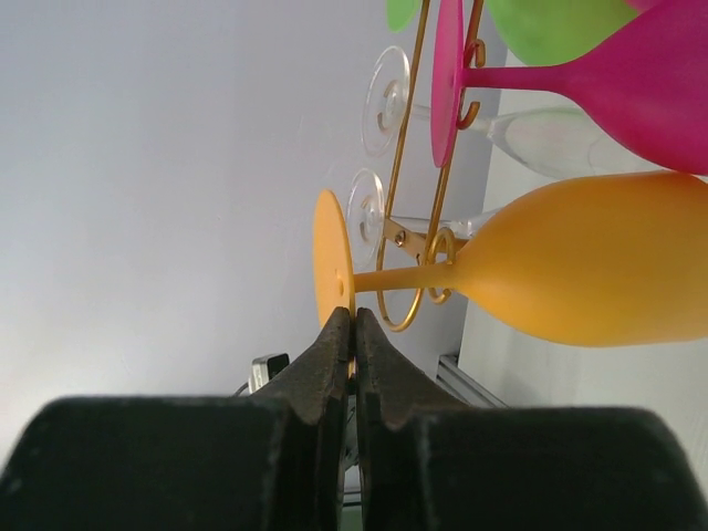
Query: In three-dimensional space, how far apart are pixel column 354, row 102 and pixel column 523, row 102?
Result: 0.278 m
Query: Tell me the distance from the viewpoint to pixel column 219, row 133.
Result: 0.697 m
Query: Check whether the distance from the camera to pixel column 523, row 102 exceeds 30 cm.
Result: yes
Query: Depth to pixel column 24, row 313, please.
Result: 0.671 m
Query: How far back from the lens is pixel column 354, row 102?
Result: 0.744 m
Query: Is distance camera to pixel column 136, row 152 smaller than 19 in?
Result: no
